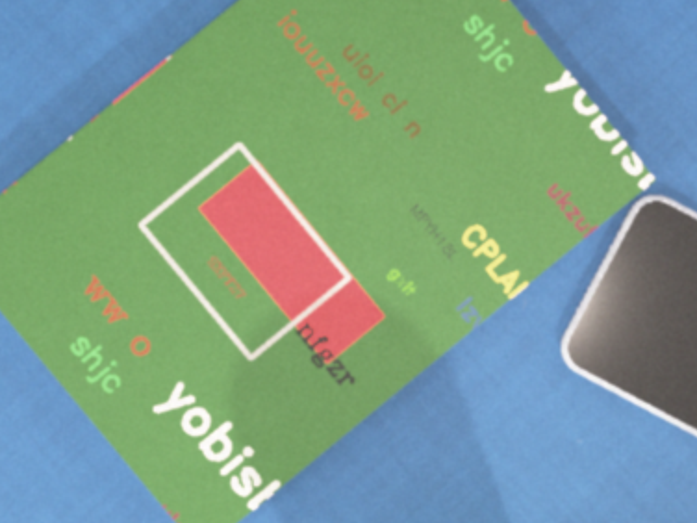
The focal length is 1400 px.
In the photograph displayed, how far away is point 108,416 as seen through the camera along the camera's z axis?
1.750 ft

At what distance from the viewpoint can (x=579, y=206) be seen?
51.8cm

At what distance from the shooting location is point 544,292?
1.770 ft

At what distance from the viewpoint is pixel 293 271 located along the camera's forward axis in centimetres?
52.6

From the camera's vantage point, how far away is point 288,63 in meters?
0.523

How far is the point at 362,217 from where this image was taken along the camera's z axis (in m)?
0.524

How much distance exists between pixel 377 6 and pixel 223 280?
11.7 cm

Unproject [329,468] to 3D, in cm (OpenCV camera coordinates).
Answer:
(-0.7, 8.0, 54.8)

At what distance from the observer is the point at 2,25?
21.63 inches

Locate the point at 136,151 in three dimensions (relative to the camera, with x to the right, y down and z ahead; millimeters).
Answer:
(-78, -41, 528)

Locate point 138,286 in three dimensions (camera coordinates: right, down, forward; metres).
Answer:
(-0.078, 0.009, 0.531)

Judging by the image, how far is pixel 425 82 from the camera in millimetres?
520

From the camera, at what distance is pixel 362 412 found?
1.729 ft
